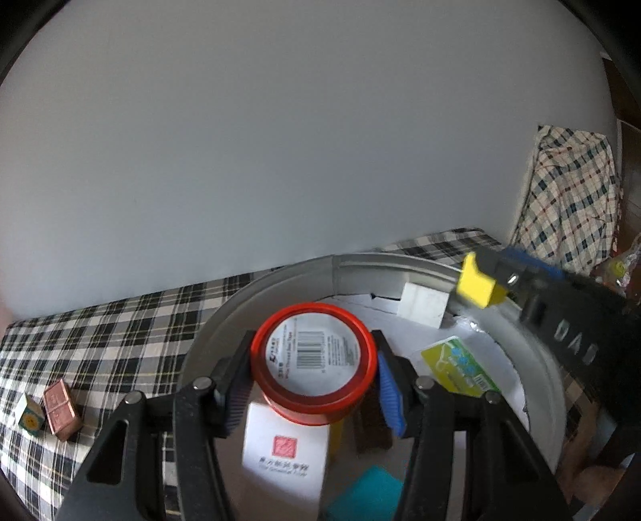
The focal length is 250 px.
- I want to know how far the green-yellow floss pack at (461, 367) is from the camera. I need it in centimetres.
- It's roughly 15.4 cm from the lens.
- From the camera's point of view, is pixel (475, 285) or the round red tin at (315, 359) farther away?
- Pixel (475, 285) is deeper.
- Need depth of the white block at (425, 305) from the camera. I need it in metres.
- 0.218 m, roughly.
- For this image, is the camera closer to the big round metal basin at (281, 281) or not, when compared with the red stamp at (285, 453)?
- no
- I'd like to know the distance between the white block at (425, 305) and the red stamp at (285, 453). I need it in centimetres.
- About 18.3 cm apart.
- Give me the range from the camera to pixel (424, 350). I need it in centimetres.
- Somewhere near 17.5 cm.
